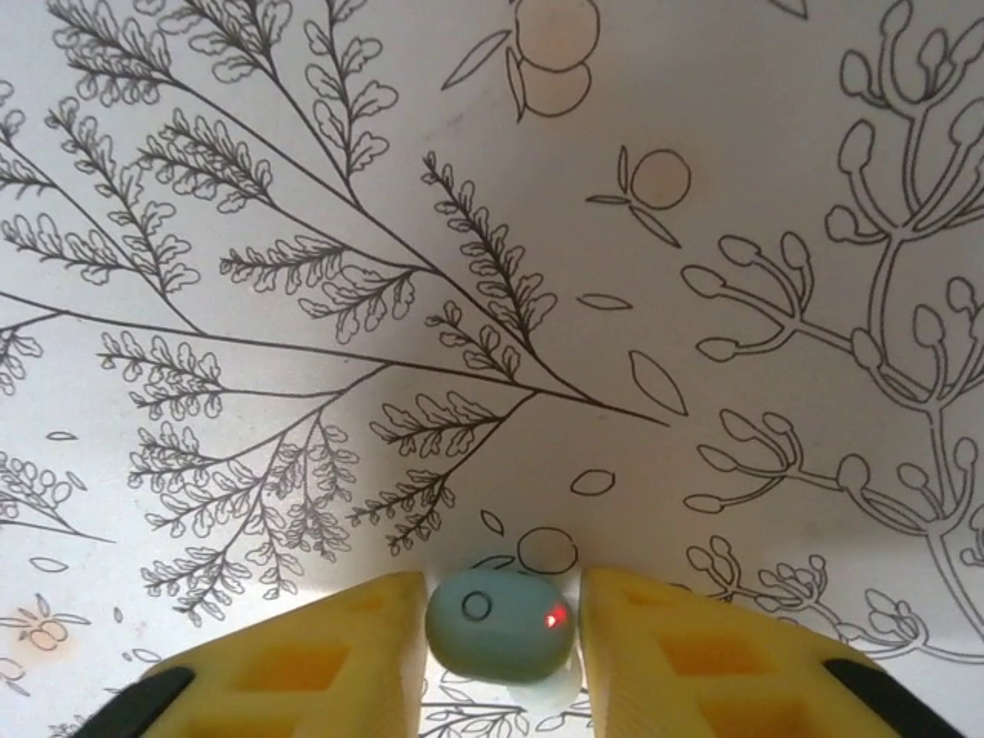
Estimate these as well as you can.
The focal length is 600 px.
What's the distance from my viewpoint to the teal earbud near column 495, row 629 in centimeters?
about 8.5 cm
